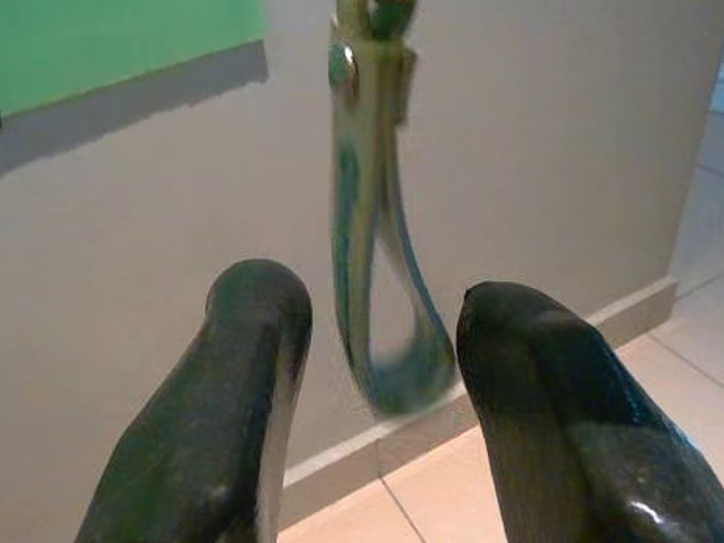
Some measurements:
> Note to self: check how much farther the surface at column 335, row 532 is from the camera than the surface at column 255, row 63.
About 35.1 cm further away.
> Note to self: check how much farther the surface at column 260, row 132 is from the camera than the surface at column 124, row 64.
About 10.6 cm further away.
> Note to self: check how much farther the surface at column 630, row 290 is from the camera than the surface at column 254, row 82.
About 53.1 cm further away.
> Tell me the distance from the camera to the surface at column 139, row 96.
The camera is 51.7 cm from the surface at column 139, row 96.
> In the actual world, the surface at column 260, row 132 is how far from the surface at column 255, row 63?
Roughly 6.6 cm in a straight line.
